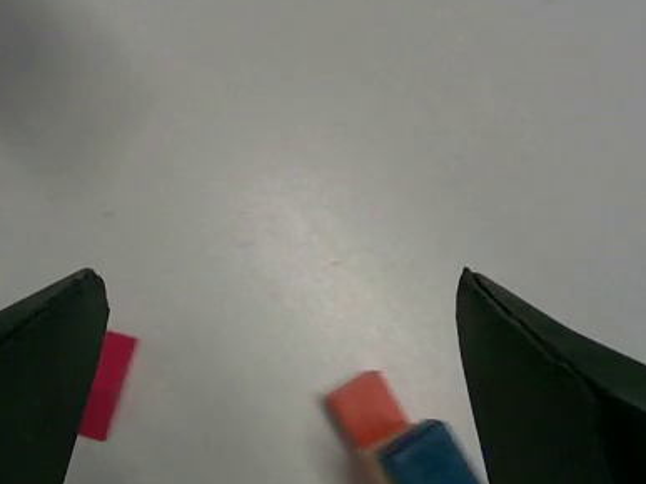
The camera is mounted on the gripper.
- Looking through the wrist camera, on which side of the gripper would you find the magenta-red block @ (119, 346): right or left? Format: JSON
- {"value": "left"}
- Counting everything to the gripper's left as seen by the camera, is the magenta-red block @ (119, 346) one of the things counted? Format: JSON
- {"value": "yes"}
